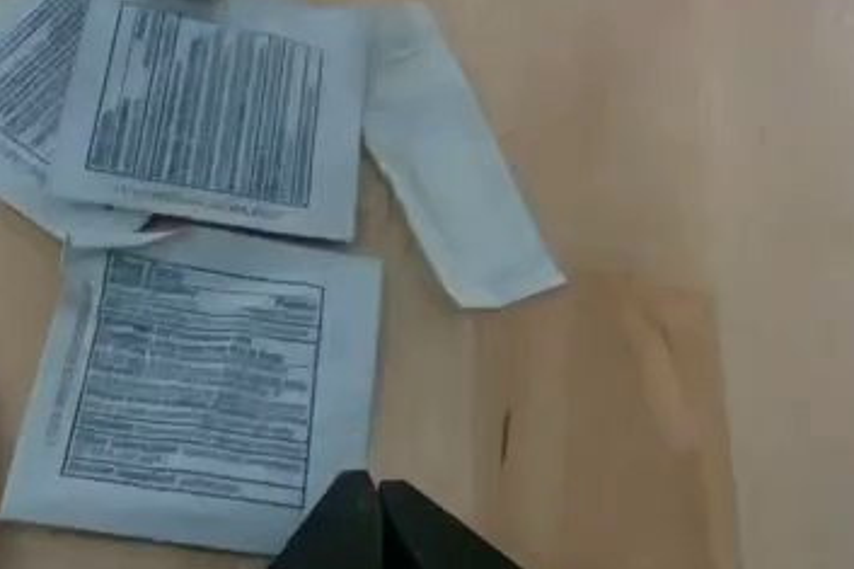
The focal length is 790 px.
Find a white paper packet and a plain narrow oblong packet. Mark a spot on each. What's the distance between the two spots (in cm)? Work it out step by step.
White paper packet: pixel (197, 424), depth ≈ 11.4 cm
Plain narrow oblong packet: pixel (434, 148), depth ≈ 13.8 cm
Gap in the image plane ≈ 6.1 cm
Depth gap = 13.8 - 11.4 = 2.4 cm
Straight-line distance = √(gap in the image plane² + depth gap²) = √(6.1² + 2.4²) = 6.6 cm
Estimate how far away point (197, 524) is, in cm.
10.9
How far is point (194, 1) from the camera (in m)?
0.143
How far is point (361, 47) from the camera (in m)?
0.144
